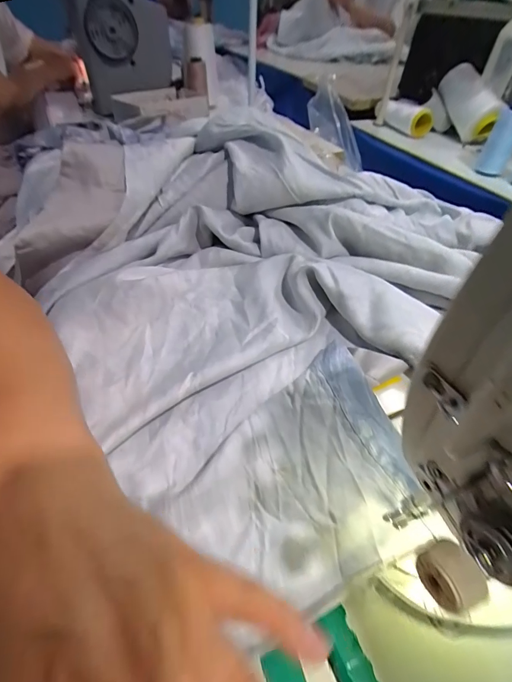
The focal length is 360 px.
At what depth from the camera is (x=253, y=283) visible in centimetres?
37.3

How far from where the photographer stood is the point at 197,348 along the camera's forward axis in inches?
13.30

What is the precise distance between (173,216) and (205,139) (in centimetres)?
13.2

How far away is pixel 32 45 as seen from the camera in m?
1.004

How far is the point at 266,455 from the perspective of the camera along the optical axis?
0.837 ft

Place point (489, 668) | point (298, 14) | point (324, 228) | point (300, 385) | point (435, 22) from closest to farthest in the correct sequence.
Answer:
point (489, 668) < point (300, 385) < point (324, 228) < point (435, 22) < point (298, 14)

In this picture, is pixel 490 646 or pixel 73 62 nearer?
pixel 490 646

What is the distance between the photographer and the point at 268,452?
257 millimetres

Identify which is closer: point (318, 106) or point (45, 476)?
point (45, 476)

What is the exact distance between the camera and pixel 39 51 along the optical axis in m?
0.987

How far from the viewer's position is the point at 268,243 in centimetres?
40.0

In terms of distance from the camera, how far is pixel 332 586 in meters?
0.206

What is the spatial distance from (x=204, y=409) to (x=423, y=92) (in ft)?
3.013

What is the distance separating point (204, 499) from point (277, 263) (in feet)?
0.820

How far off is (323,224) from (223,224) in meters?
0.115

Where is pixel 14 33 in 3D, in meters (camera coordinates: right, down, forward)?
(-0.668, -0.852, 0.987)

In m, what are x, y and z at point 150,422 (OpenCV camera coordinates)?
(-0.083, 0.064, 0.279)

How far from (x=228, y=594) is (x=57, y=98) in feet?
3.678

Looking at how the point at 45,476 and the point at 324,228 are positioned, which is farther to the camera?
the point at 324,228

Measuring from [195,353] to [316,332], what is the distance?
0.119 meters

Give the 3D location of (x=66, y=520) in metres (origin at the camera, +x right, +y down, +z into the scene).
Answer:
(-0.072, 0.068, 0.135)

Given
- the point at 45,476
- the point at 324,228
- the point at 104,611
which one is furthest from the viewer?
the point at 324,228

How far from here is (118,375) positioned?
0.315 metres
